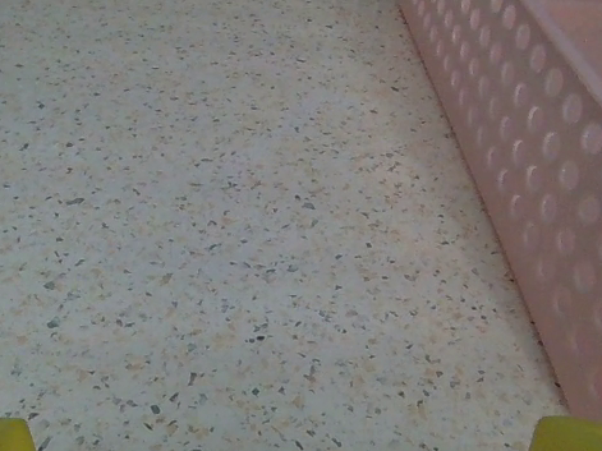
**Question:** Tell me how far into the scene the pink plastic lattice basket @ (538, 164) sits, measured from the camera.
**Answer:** 7.3 in

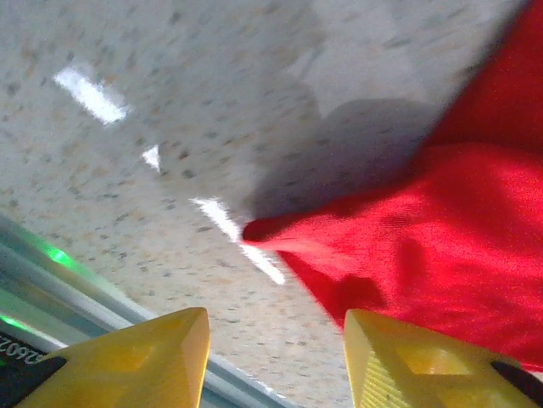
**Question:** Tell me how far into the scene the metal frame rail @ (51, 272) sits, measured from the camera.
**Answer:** 5.3 in

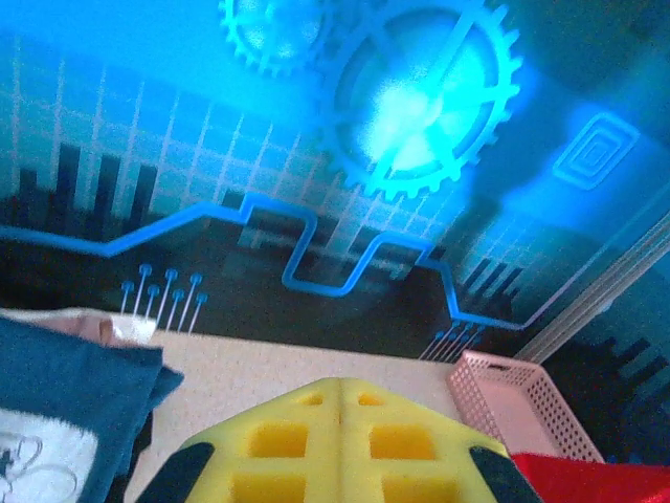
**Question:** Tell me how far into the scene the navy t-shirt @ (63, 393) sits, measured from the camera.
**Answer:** 16.4 in

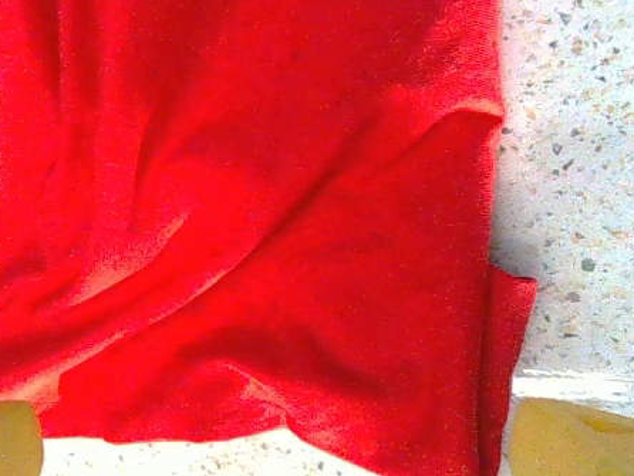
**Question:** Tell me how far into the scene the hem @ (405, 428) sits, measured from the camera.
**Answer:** 7.4 in

